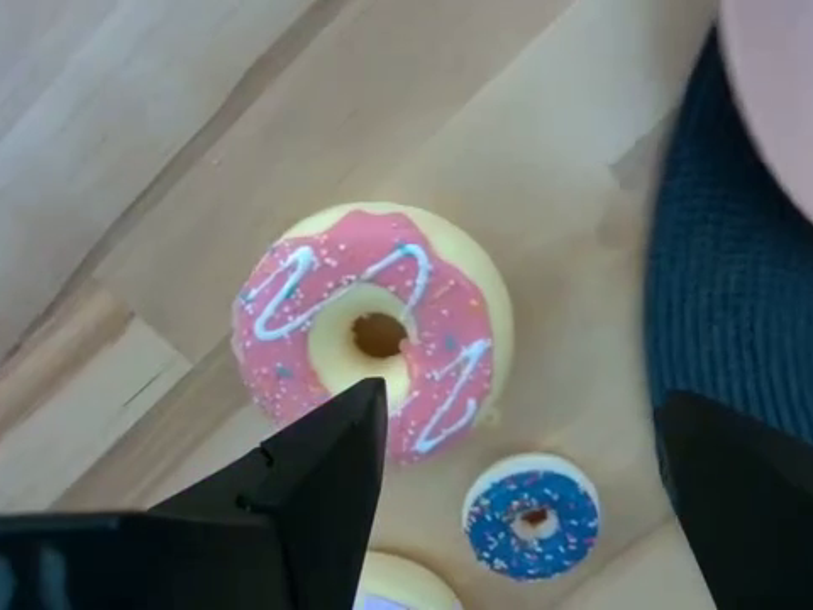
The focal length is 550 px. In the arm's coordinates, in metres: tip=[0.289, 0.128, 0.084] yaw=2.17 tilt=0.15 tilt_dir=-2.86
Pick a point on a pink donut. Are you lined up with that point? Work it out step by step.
Pink donut: pixel (375, 331)
Going straight down, the gripper lands at: (504, 341)
Gap right in the picture ≈ -0.039 m
Gap up in the picture ≈ -0.001 m
Picture right, in the arm's axes = (cos(yaw), sin(yaw)) = (cos(2.17), sin(2.17)) = (-0.564, 0.826)
Picture up, in the arm's axes = (-sin(yaw), cos(yaw)) = (-0.826, -0.564)
Move = gap right × picture right + gap up × picture up = -0.039 × (-0.564, 0.826) + (-0.001) × (-0.826, -0.564) = (0.023, -0.032) m
Target = tip + move = (0.289, 0.128) + (0.023, -0.032) = (0.312, 0.096) m
Length of the move = √(0.023² + (-0.032)²) = 0.039 m
Lined up (within 0.02 m)? 0.039 ≥ 0.02, so no
